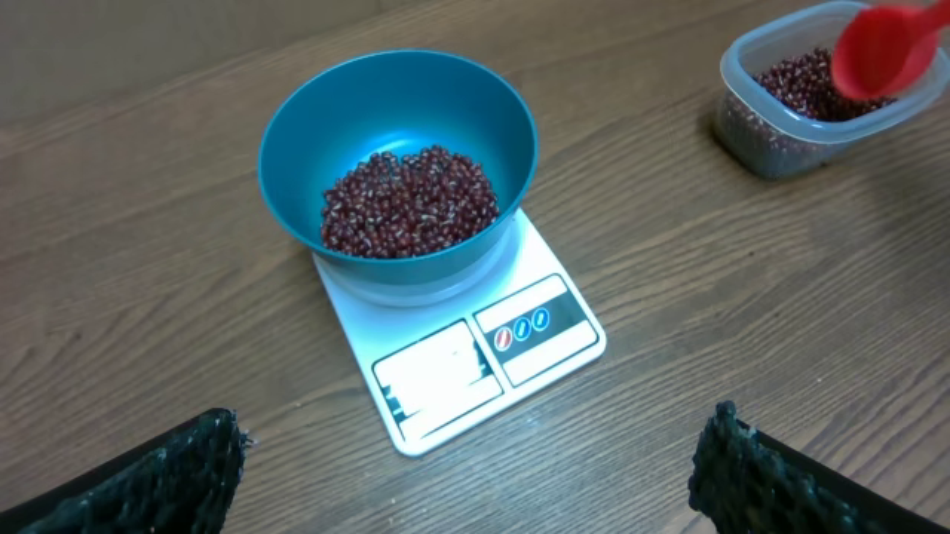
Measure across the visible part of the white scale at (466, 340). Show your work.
Real size ~ 15.2 cm
Edge pixels: (357, 360), (562, 267)
Apparent size = sqrt((562 - 357)**2 + (360 - 267)**2) = 225 px
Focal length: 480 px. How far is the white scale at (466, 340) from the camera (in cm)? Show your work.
Depth = focal length * real size / apparent size = 480 * 15.2 / 225 = 32.4 cm
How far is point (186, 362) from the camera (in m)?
0.33
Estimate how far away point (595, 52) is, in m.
0.49
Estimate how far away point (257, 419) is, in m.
0.31
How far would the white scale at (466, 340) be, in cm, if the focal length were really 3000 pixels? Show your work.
Depth = focal length * real size / apparent size = 3000 * 15.2 / 225 = 202.7 cm
